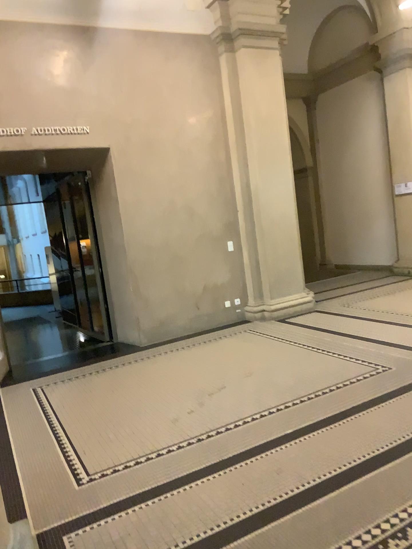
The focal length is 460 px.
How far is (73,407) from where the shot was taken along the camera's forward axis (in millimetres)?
4312

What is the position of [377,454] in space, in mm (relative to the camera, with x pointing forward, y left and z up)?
(2832, -1072, -1157)

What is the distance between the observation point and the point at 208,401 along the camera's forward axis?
4062mm

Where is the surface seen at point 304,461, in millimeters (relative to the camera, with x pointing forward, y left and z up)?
(2848, -623, -1204)

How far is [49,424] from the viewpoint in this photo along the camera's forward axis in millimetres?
3955

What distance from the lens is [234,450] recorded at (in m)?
3.12

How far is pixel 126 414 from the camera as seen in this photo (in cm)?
400

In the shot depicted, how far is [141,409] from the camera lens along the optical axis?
4.07 meters

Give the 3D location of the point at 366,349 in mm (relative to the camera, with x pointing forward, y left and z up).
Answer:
(4820, -1712, -858)

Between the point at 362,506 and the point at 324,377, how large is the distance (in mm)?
1930

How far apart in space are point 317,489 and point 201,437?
3.48ft

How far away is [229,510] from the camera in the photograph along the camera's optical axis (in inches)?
96.3

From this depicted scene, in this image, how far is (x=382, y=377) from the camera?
4062 mm

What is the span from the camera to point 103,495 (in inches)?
109

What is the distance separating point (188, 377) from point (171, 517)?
2316mm
